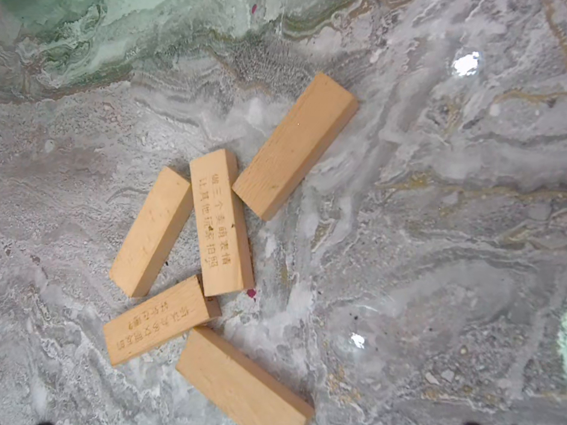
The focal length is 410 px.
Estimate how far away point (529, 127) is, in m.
0.179
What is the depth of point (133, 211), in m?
0.270
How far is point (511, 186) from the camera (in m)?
0.179
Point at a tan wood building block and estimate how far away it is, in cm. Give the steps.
Position in the image: (322, 110)
Opposite edges: (274, 131), (315, 163)
Size in the image = √((315 − 274)² + (163 − 131)²) = 52 px
Physical size ≈ 2.7 cm
Depth = focal length × physical size ÷ size in the image = 410 × 2.7 ÷ 52 = 21.3 cm
